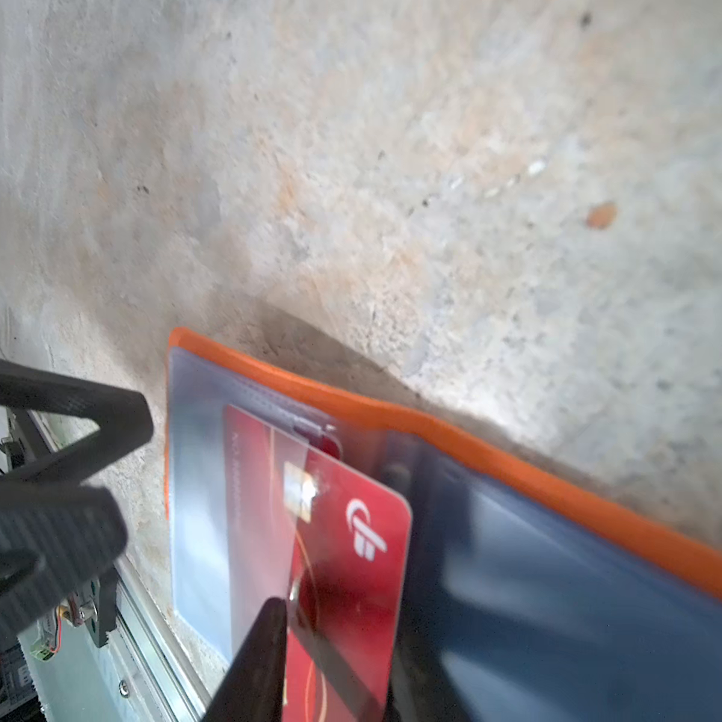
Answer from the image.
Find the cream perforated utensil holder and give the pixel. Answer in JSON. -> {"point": null}
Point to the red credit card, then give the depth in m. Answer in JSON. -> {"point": [351, 519], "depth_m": 0.076}
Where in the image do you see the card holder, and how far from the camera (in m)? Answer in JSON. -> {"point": [515, 467], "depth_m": 0.072}
